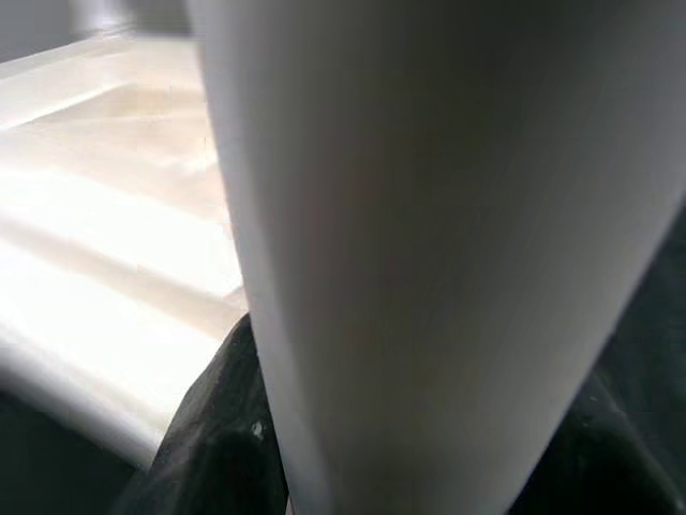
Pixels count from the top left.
(1) How long would a straight line from point (237, 385) to point (446, 77) be (inches)? Roughly is fine. Number only.
Solution: 2
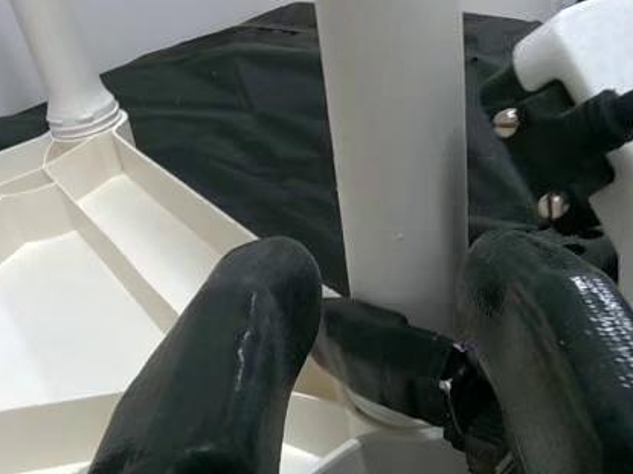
(2) How long would a straight line from point (348, 179) to point (246, 410) be (inches)? Roughly is fine. Number only.
Solution: 4
